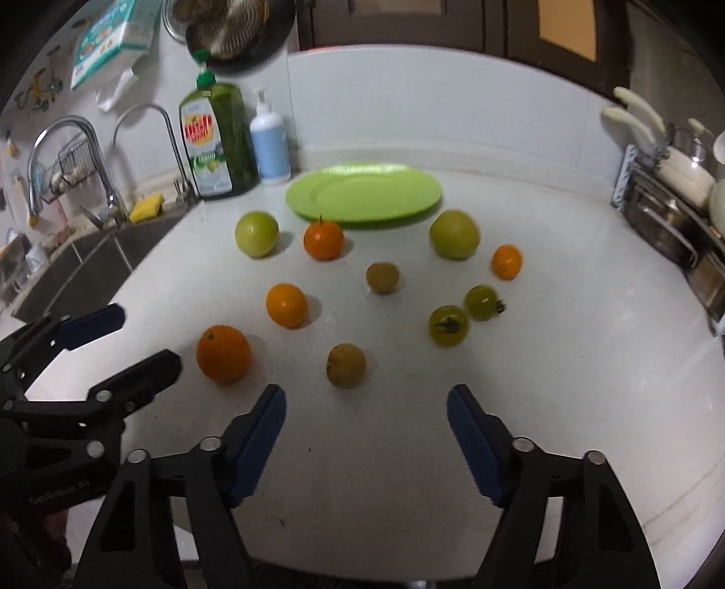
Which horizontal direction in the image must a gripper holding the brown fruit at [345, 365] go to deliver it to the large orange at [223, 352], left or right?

Left.

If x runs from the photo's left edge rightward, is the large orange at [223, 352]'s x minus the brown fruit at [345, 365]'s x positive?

No.

